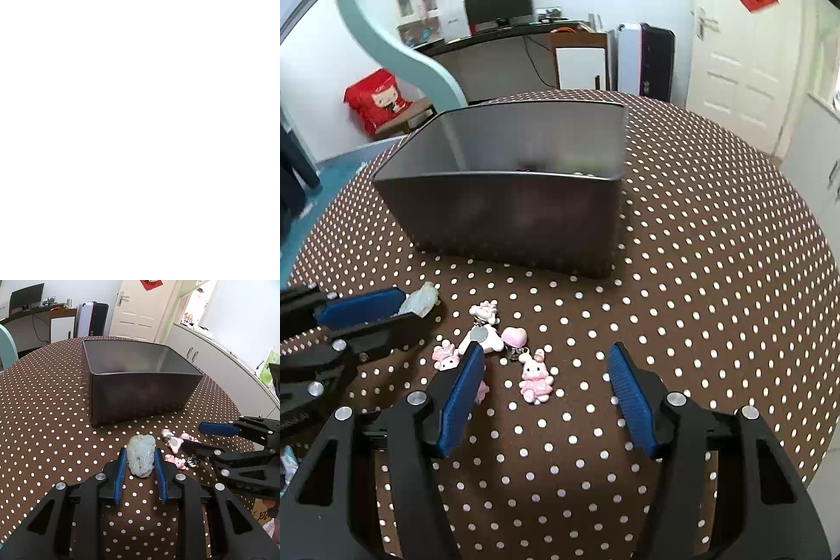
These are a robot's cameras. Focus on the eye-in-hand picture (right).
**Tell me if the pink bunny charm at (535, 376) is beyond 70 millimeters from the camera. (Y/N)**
Y

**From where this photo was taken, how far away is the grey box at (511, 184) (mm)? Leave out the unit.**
108

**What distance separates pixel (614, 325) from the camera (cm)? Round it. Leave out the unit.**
14

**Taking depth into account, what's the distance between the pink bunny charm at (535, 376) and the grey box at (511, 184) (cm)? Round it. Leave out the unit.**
9

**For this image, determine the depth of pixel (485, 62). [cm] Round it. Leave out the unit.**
159

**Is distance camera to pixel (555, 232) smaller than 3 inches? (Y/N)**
N

